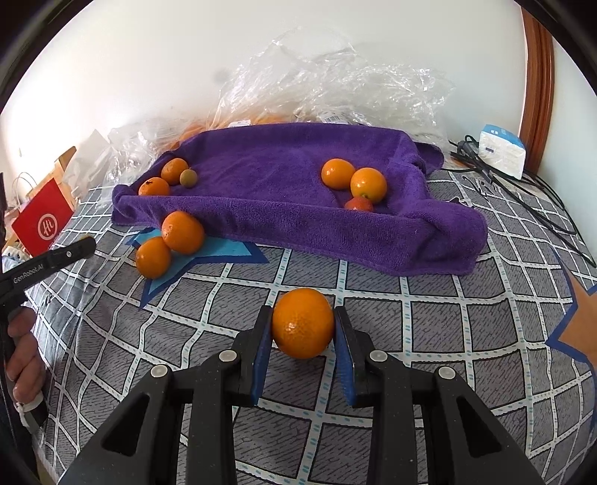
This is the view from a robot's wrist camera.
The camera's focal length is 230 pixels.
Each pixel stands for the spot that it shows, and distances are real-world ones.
The estimated distance from the spot at (266, 139) to the spot at (308, 424) is 34.2 cm.
The spot at (351, 399) lies at roughly 6.4 cm from the camera.
The Euclidean distance from the spot at (428, 129) to the spot at (182, 102) measures 54.4 cm.
Measured in 3D, the distance from the spot at (384, 95) to the spot at (274, 158) is 22.5 cm.
Depth-wise, of the spot at (308, 424) and the spot at (274, 158), the nearer is the spot at (308, 424).
The depth at the spot at (266, 139) is 31.1 cm.
